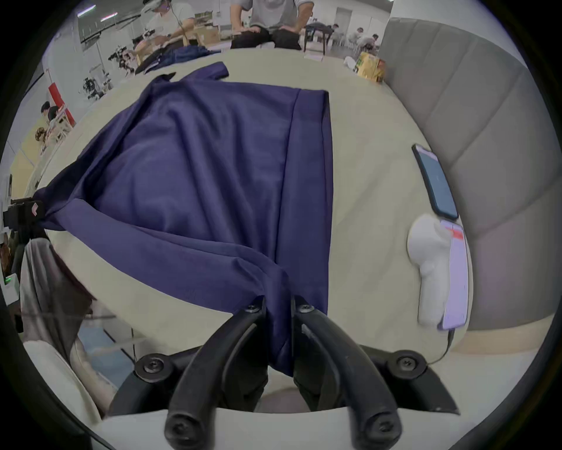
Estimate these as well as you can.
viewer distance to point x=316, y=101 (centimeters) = 23
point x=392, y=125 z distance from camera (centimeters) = 27
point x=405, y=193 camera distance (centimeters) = 19
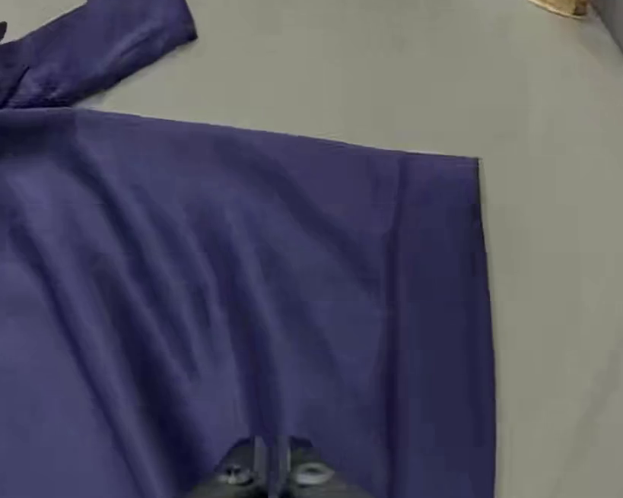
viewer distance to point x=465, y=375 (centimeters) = 22
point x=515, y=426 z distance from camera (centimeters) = 21
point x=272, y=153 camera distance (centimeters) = 29
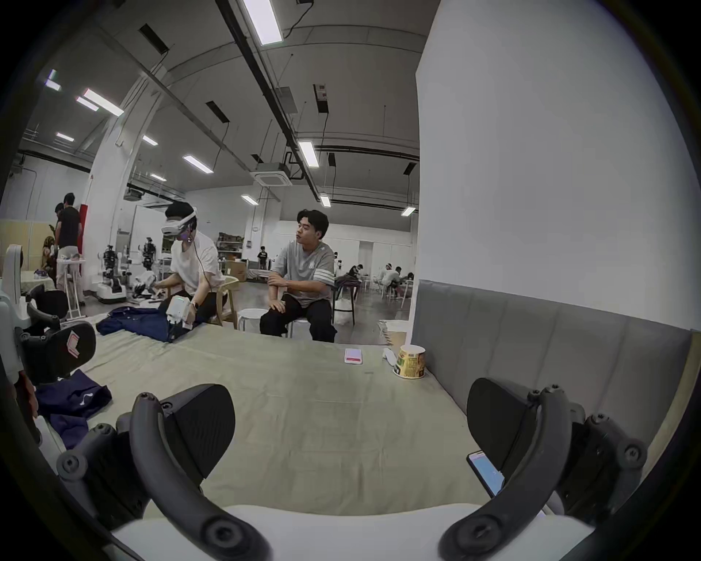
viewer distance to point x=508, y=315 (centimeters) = 41
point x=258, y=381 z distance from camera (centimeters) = 59
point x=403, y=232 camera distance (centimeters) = 796
